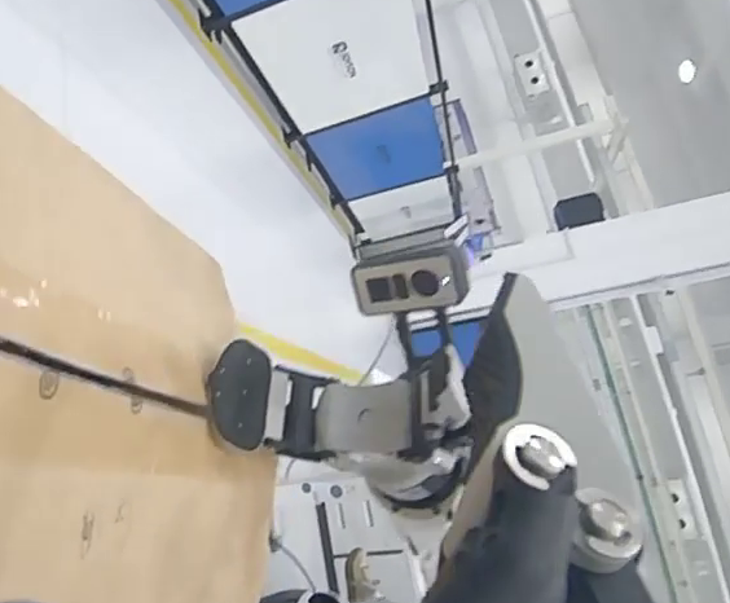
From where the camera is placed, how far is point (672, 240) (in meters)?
6.915

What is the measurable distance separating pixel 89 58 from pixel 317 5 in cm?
162.0

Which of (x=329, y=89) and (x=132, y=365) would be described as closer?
(x=132, y=365)

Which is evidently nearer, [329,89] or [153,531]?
[153,531]

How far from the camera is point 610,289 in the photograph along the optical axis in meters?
6.988

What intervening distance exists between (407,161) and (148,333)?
485.8 centimetres

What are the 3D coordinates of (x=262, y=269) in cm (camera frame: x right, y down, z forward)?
(-51.9, -16.2, 321.4)

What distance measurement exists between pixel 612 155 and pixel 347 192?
4.407m

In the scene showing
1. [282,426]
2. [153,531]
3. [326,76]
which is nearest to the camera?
[153,531]

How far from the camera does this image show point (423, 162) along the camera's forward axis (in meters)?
5.111

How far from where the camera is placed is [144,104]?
214.4 cm

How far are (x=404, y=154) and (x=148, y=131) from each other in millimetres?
3002

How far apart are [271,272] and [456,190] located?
9.367ft

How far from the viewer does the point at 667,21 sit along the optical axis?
869.6cm

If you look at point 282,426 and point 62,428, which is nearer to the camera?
point 62,428

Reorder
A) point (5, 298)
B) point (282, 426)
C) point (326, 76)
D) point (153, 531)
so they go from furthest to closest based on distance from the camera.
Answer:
point (326, 76) → point (282, 426) → point (153, 531) → point (5, 298)

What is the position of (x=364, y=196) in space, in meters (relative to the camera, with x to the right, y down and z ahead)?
(0.001, -0.919, 5.527)

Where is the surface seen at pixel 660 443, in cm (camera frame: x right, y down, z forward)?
(358.7, 174.8, 888.9)

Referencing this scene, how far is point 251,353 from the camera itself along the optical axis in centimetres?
34.6

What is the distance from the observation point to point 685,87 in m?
8.616

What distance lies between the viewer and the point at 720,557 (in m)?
8.135

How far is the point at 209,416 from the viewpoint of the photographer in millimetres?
334

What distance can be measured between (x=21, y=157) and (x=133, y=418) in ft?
0.411
